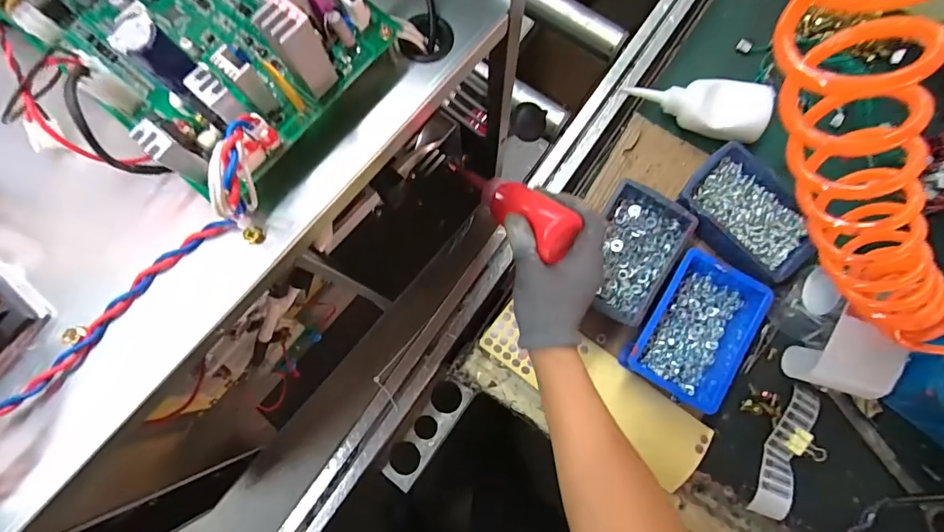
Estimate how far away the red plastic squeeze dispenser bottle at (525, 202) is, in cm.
40.1
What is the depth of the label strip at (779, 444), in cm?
47.3
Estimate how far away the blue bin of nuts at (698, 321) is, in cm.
48.0
